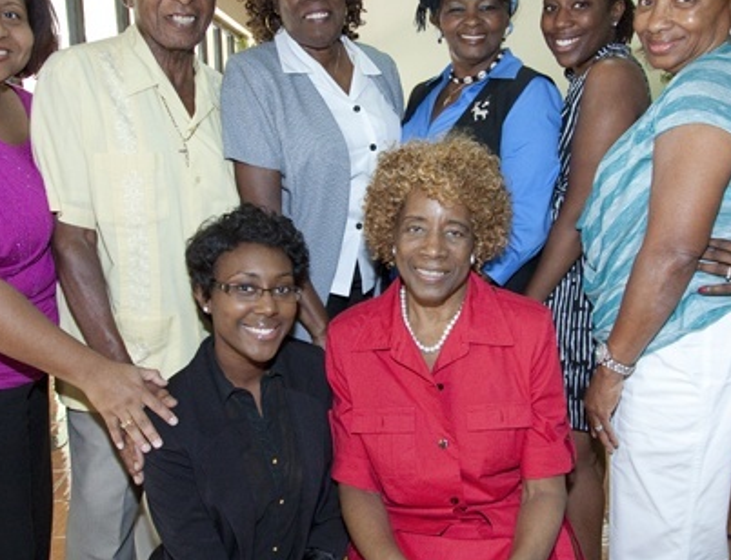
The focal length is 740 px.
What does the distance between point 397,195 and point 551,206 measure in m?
0.52

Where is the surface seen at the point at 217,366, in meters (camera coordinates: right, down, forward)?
(-0.33, 0.19, 1.69)

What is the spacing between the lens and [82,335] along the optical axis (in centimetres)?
182

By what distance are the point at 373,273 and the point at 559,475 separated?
0.83 m

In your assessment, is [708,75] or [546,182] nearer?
[708,75]

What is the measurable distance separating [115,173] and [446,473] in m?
1.03

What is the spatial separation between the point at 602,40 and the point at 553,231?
23.8 inches

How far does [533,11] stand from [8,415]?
1037 cm

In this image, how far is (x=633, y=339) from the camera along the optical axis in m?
1.57

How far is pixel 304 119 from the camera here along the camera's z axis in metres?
2.02

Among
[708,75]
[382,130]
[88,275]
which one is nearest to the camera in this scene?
[708,75]

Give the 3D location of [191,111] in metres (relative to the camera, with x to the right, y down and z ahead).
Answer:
(-0.44, -0.43, 1.96)

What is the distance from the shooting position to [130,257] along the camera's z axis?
183cm

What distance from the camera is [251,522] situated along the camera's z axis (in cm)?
163

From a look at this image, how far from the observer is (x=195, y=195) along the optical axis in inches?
74.3

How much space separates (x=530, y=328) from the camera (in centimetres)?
166

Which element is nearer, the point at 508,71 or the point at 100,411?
the point at 100,411

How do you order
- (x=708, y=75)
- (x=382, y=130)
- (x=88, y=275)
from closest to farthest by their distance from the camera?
1. (x=708, y=75)
2. (x=88, y=275)
3. (x=382, y=130)

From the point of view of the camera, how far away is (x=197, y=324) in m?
1.92

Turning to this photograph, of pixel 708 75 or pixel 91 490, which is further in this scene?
pixel 91 490

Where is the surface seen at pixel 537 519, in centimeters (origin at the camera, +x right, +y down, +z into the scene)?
(38, 53, 159)

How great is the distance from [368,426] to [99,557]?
32.7 inches

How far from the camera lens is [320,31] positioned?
2.11m
